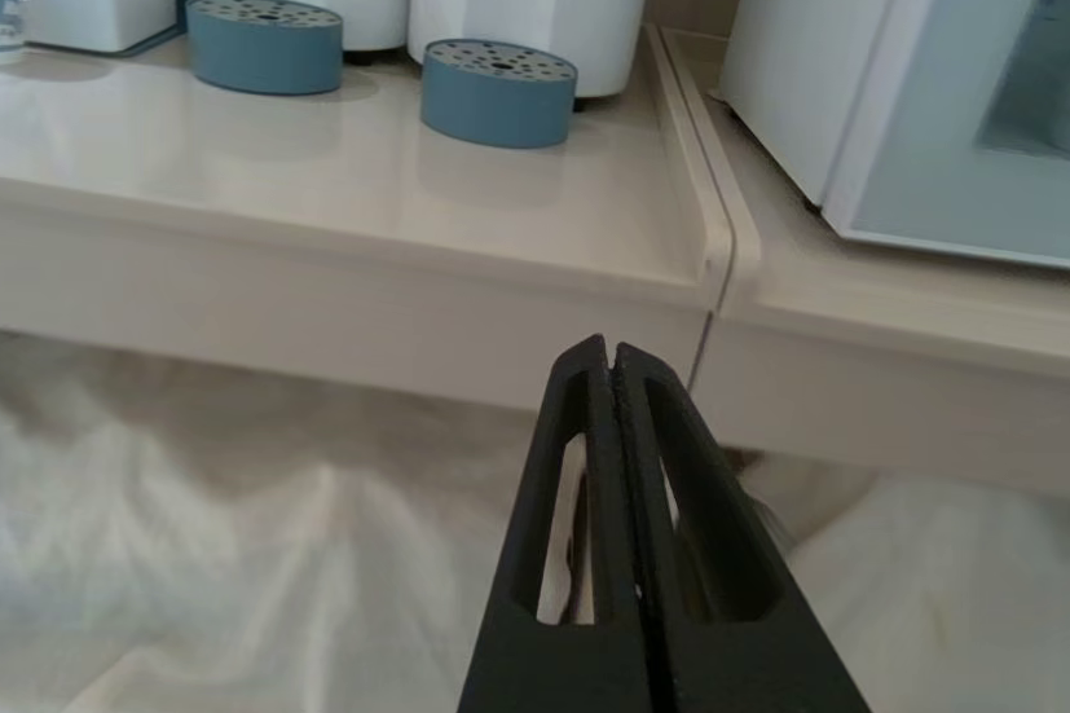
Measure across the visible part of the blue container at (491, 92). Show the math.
Real size: about 11.2 cm
Opposite edges: (423, 83), (571, 104)
Size in pixels = sqrt((571 - 423)^2 + (104 - 83)^2) = 149 px
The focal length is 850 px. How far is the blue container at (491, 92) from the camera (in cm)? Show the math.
Depth = focal length * real size / size in pixels = 850 * 11.2 / 149 = 63.9 cm
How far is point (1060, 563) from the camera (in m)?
0.709
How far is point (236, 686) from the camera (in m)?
0.752
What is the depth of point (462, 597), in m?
0.765
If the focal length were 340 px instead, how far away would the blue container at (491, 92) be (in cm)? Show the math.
Depth = focal length * real size / size in pixels = 340 * 11.2 / 149 = 25.6 cm
